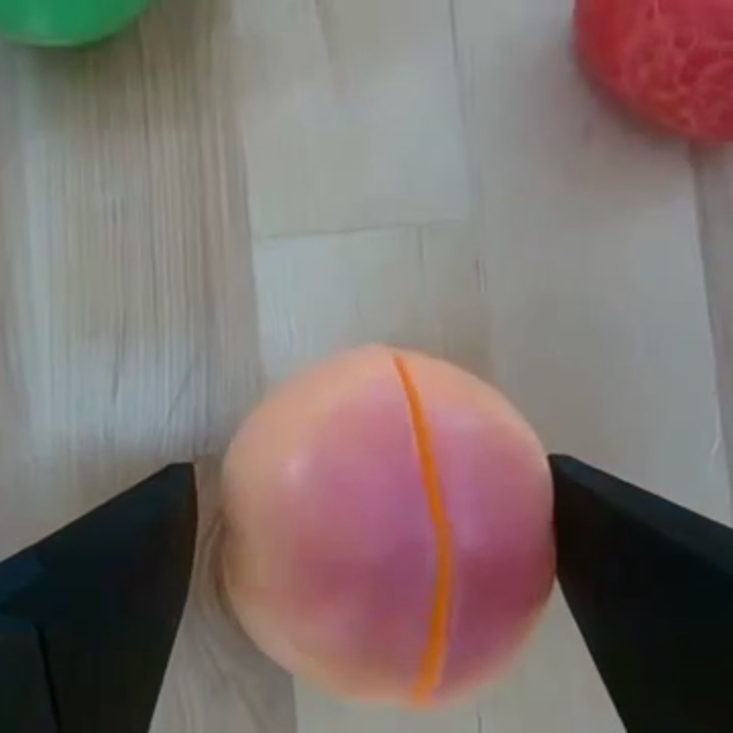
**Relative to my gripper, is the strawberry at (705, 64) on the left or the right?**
Right

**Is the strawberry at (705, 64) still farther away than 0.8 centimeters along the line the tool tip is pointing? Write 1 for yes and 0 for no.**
1

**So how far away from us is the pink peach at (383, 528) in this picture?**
9.6 centimeters

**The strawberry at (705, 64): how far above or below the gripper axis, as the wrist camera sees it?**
6.6 centimeters up

